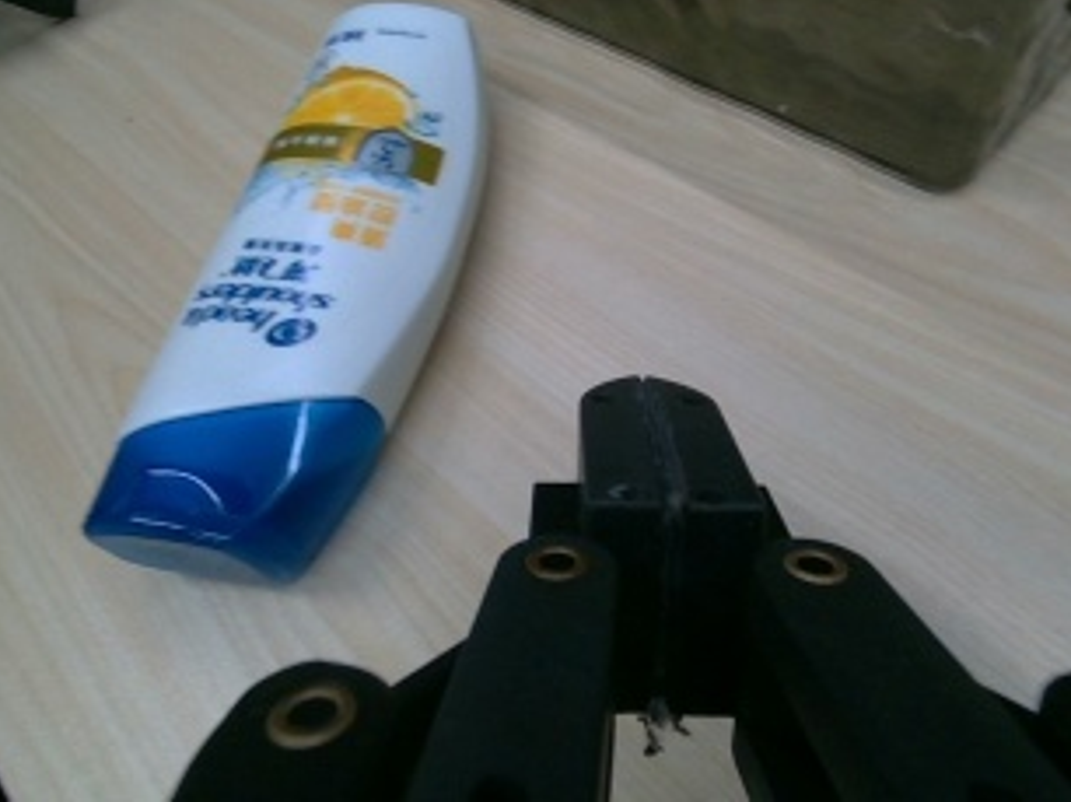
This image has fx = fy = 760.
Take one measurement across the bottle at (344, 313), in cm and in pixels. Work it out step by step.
Real size: about 5.6 cm
Endpoints: (215, 249), (422, 353)
Size in the image = sqrt((422 - 215)^2 + (353 - 249)^2) = 232 px
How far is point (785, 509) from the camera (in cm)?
16.0
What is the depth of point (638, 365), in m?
0.18
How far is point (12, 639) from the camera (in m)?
0.17
